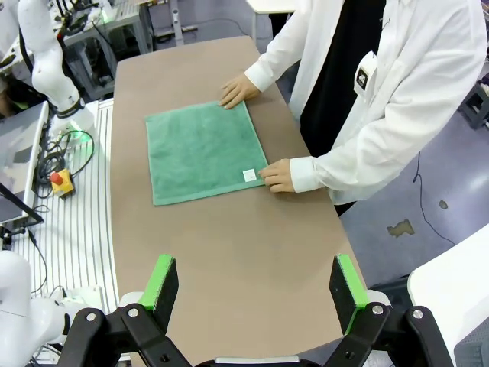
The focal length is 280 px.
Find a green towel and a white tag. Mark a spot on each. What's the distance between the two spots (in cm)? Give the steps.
Green towel: at (206, 153), depth ≈ 80.3 cm
White tag: at (250, 176), depth ≈ 76.8 cm
Gap across the image ≈ 14.5 cm
Depth gap = 80.3 - 76.8 = 3.5 cm
Total distance = √(gap across the image² + depth gap²) = √(14.5² + 3.5²) = 14.9 cm
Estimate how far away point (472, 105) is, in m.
2.127
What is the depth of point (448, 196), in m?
1.747
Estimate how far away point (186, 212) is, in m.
0.714
